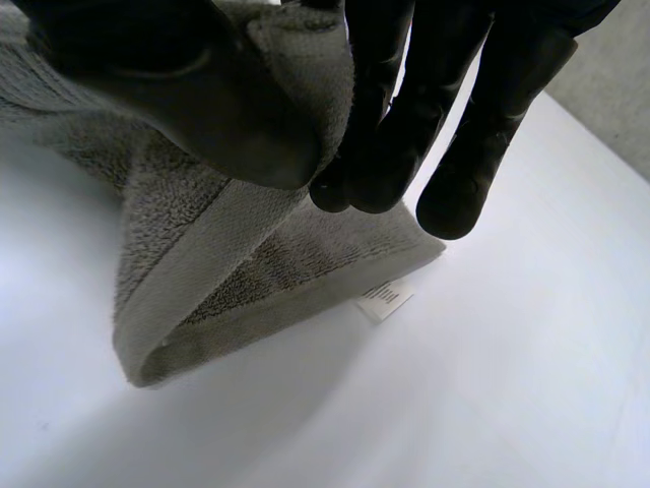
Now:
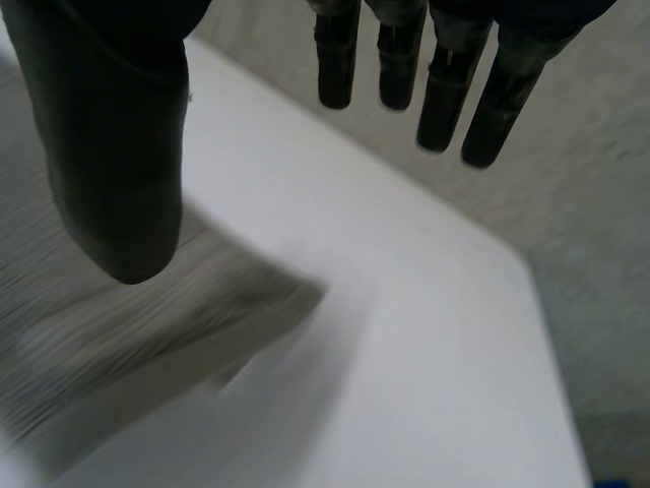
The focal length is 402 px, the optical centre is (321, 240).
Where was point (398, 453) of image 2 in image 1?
[545, 416]
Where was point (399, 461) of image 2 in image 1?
[545, 423]
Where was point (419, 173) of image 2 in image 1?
[629, 145]
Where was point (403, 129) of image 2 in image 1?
[624, 91]
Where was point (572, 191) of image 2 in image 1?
out of view
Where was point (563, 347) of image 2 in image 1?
out of view
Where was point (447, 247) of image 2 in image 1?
[643, 235]
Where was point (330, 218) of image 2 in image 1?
[516, 178]
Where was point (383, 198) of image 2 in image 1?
[577, 167]
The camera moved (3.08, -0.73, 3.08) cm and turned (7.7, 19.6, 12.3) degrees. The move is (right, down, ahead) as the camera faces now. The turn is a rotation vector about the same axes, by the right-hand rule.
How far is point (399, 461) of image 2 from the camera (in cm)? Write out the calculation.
Match in image 1: (545, 423)
Lens distortion: small
With the camera's turn undone = (545, 423) rotated by (-7.7, -19.6, -12.3) degrees = (432, 427)
Disparity in y = 427 − 461 = -34 px
Pixels from centre = 427 − 240 = 187 px
Depth = (focal length × move down − pixels from centre × move ahead) ÷ disparity = (402 × (-0.73) − 187 × 3.08) ÷ (-34) = (-293.46 − 575.96) ÷ (-34) = -869.42 ÷ (-34) = 25.6 cm
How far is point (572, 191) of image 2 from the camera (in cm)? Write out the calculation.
Match in image 1: out of view, so can't triangulate
Estimated depth ≈ 61.9 cm
